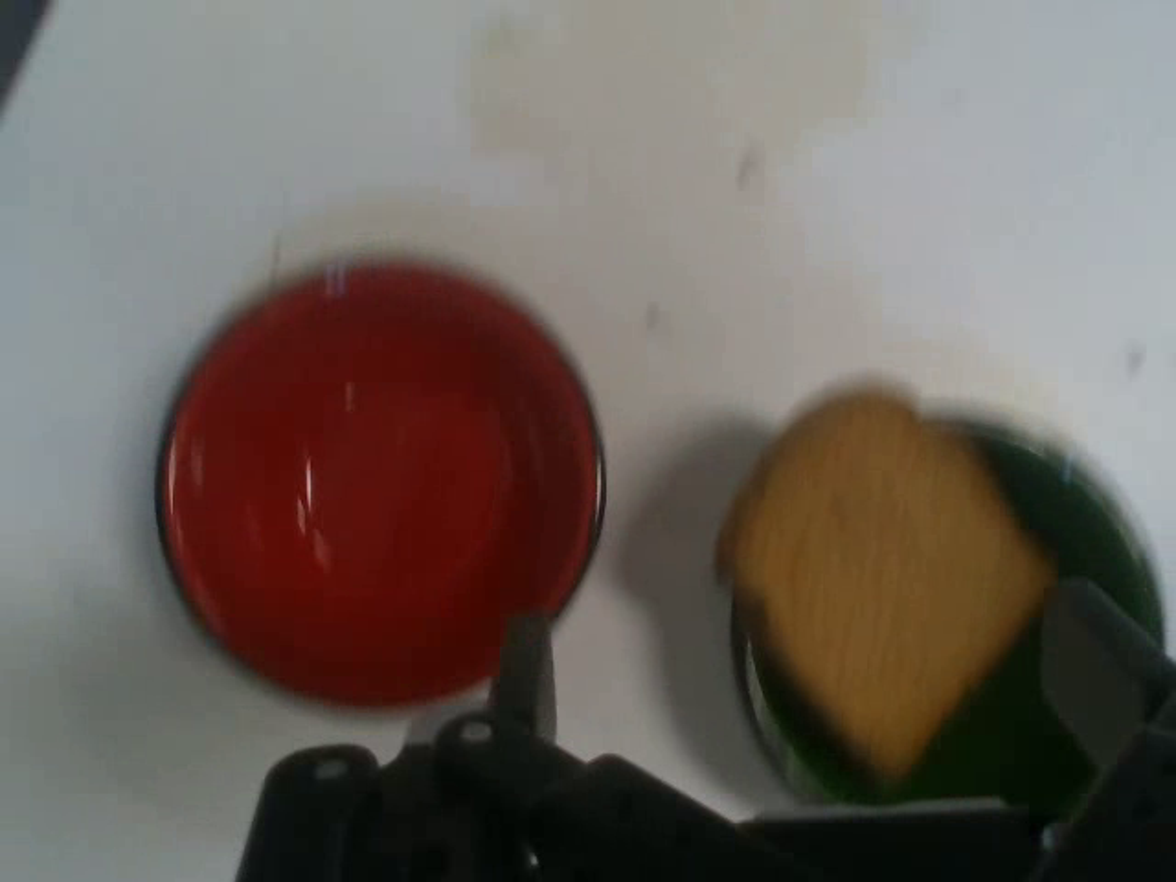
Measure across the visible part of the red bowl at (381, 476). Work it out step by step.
True size: about 16.4 cm
Edges: (220, 641), (536, 326)
Size in pixels = sqrt((536 - 220)^2 + (641 - 326)^2) = 446 px
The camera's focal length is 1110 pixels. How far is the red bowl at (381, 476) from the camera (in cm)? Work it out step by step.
Depth = focal length * true size / size in pixels = 1110 * 16.4 / 446 = 40.8 cm
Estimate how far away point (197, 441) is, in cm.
41.4
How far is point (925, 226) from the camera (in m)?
0.466
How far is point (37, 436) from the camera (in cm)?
44.3
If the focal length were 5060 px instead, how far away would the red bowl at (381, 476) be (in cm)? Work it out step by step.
Depth = focal length * true size / size in pixels = 5060 * 16.4 / 446 = 186.1 cm
